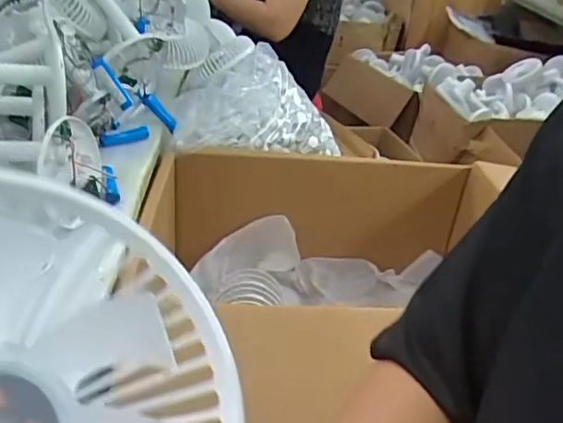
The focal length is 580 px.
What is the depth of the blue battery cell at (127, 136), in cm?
78.6
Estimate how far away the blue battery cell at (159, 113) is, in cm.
86.9
